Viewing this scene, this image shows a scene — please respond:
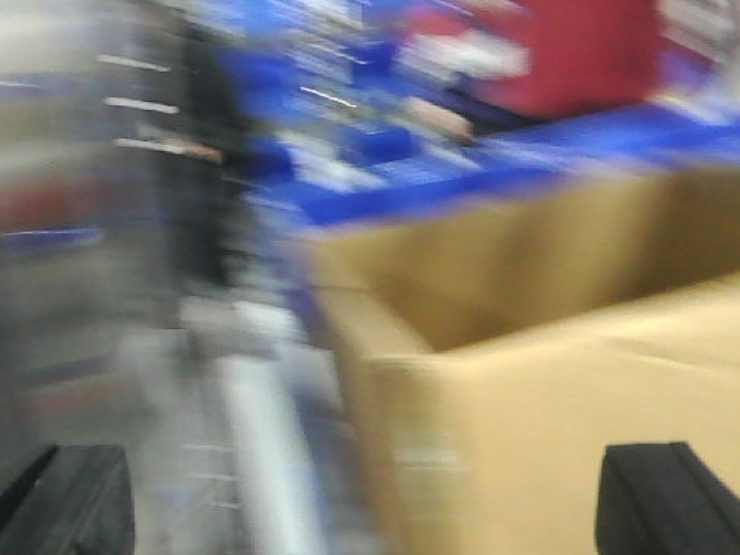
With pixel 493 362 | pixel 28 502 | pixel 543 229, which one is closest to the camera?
pixel 28 502

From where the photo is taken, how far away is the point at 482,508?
287mm

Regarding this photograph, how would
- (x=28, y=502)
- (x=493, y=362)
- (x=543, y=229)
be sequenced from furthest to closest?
1. (x=543, y=229)
2. (x=493, y=362)
3. (x=28, y=502)

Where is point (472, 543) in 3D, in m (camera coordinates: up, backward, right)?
(-0.103, -0.294, 0.039)

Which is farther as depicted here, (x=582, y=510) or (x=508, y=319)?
(x=508, y=319)

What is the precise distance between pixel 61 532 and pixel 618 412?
0.244 m

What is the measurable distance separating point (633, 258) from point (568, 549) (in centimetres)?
35.2

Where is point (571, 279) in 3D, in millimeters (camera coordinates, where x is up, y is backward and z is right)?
(-2, -605, 160)

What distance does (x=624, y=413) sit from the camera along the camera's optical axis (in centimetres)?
29.5

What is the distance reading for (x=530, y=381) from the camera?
0.279m

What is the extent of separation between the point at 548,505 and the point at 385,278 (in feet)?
0.983

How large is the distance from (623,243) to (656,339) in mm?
330

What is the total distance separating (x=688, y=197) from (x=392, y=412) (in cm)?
37.8

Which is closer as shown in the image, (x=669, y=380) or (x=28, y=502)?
(x=28, y=502)

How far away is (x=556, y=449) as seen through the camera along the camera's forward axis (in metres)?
0.288

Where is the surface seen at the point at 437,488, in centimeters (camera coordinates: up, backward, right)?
(-8.3, -29.7, 2.6)

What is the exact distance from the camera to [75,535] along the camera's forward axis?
9.1 centimetres

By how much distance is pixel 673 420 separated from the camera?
30.3 cm

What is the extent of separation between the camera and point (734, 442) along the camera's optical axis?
0.315 metres

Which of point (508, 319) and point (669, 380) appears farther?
point (508, 319)

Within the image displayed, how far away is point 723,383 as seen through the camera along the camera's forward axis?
308 millimetres

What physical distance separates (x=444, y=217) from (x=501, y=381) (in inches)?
12.66

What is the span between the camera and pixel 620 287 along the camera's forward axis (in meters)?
0.618
